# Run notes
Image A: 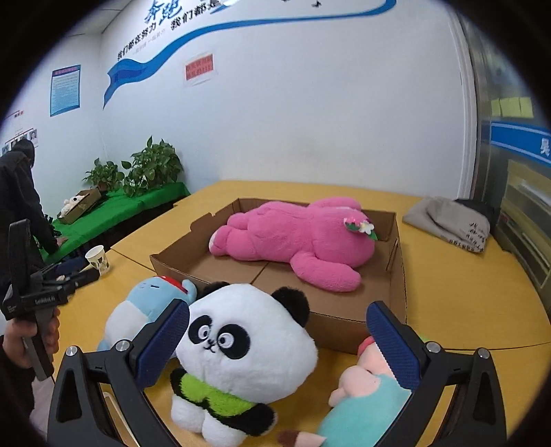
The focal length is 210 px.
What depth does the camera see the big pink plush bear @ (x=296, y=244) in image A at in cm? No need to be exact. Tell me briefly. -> 42 centimetres or so.
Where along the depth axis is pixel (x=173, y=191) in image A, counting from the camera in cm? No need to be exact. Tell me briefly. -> Roughly 130 centimetres from the viewpoint.
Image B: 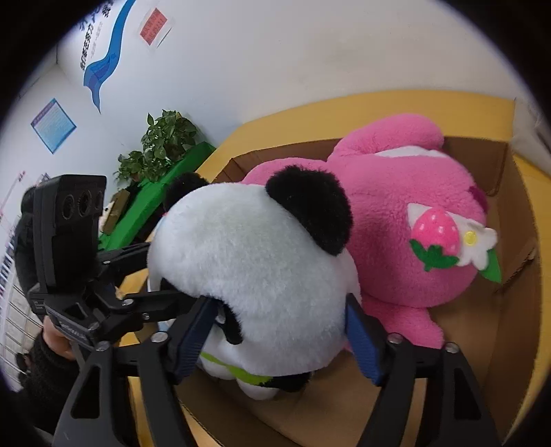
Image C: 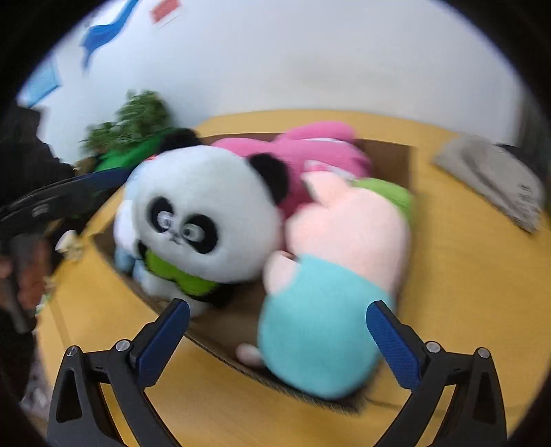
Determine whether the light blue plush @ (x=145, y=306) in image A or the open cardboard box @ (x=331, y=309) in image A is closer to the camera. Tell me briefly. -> The light blue plush, I think.
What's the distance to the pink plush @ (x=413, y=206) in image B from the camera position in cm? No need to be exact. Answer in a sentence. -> The camera is 11 centimetres from the pink plush @ (x=413, y=206) in image B.
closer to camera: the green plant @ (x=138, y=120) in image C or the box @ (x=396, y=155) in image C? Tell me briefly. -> Should be the box.
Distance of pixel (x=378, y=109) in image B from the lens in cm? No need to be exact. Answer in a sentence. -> The camera is 42 centimetres from pixel (x=378, y=109) in image B.
